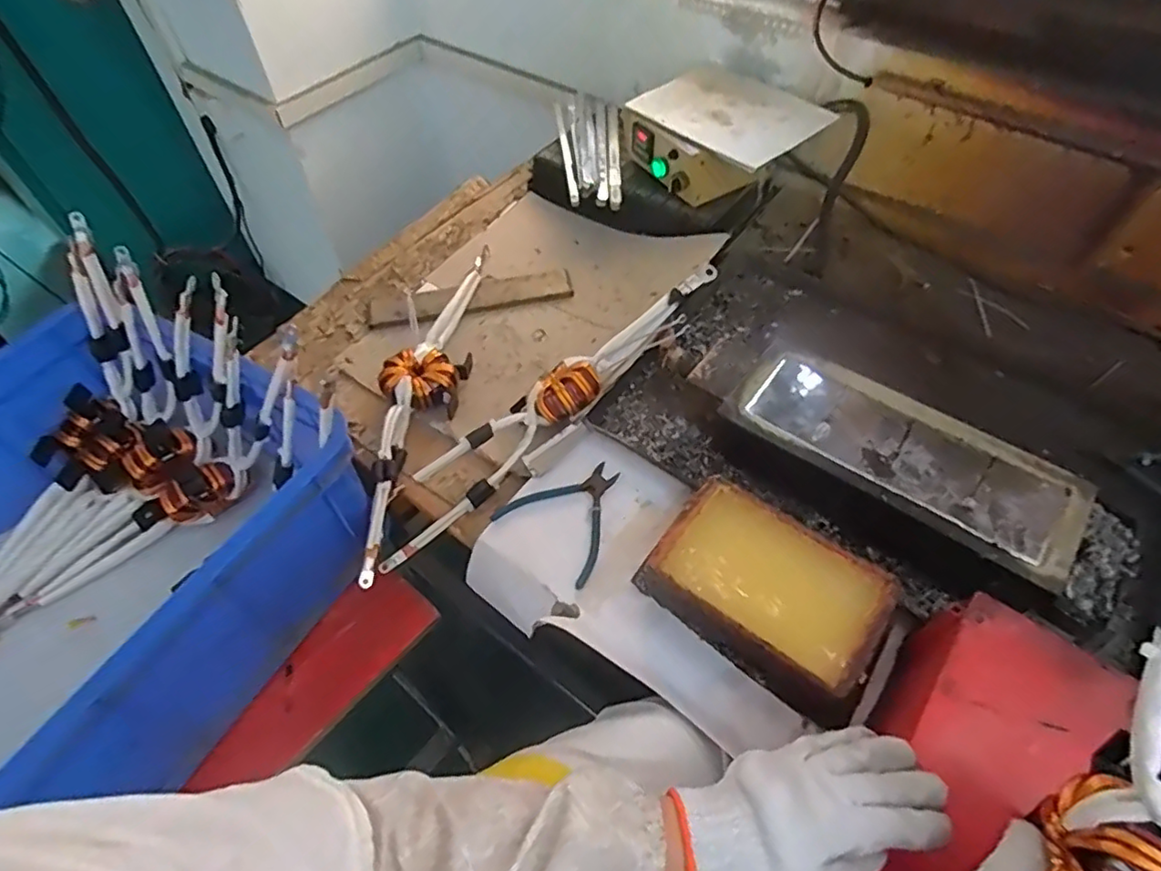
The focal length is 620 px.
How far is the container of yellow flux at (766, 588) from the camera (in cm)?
59.4
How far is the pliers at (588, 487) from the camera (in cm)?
68.7
